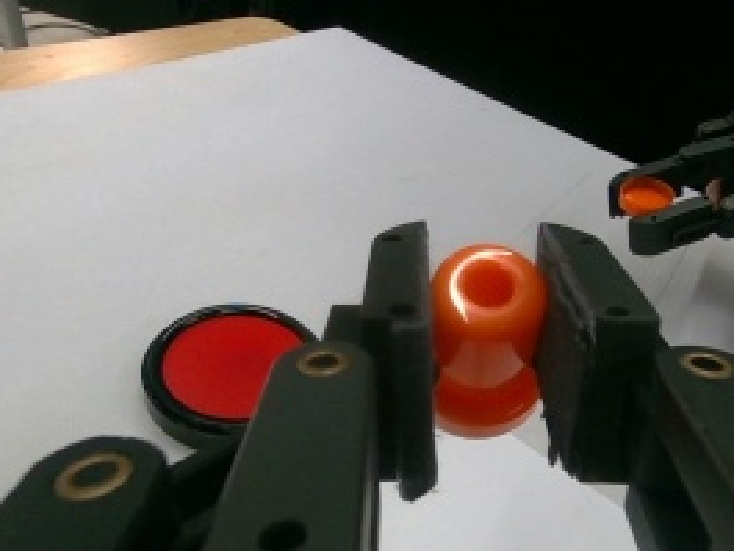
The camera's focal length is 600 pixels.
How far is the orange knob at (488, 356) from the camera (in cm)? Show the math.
Physical size ≈ 3.3 cm
Edge pixels: (488, 245), (488, 436)
Apparent size = 436 − 245 = 191 px
Depth = focal length × physical size / apparent size = 600 × 3.3 / 191 = 10.4 cm
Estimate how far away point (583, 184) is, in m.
0.459
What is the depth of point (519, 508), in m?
0.229
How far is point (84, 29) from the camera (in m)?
1.860
